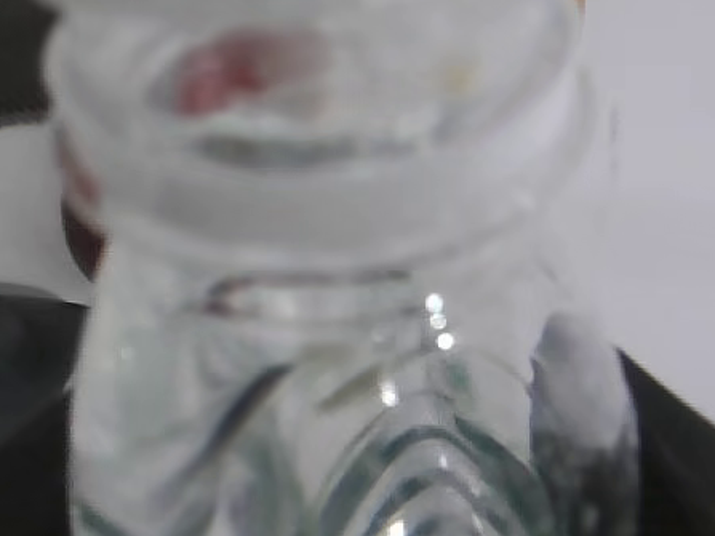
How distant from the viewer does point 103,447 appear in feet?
0.289

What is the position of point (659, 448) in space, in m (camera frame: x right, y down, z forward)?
(0.032, 0.019, 0.083)

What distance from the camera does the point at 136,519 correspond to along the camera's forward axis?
100mm

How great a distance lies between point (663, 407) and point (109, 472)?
2.48 inches

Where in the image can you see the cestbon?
[339, 389]

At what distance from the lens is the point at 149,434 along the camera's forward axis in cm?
10.3

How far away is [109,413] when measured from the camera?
0.303ft

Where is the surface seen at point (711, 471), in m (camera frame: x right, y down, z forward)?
(0.035, 0.020, 0.079)

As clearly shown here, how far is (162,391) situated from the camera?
10.8cm

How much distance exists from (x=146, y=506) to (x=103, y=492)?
17 millimetres

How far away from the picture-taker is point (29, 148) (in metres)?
0.330

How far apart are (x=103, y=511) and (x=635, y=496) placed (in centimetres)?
5.8

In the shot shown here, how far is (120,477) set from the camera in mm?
93

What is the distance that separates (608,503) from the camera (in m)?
0.095
